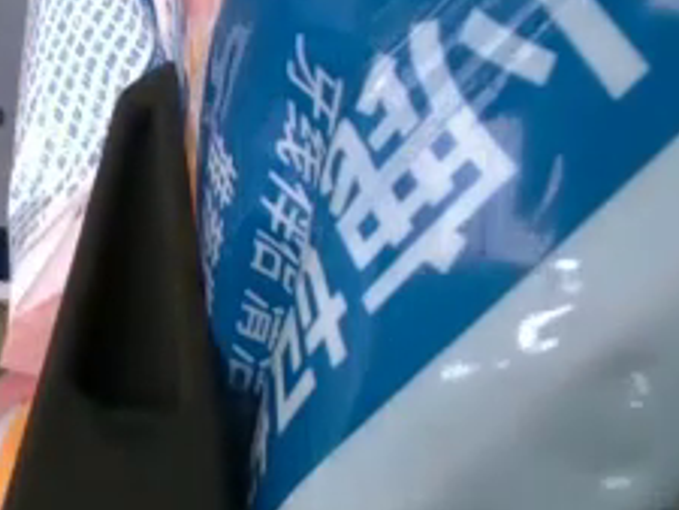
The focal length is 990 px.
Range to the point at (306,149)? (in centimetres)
~6.8 cm.
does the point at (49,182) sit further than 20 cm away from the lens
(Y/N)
N.
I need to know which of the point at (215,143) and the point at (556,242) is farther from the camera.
The point at (215,143).
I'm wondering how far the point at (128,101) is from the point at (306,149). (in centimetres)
~3.3 cm.
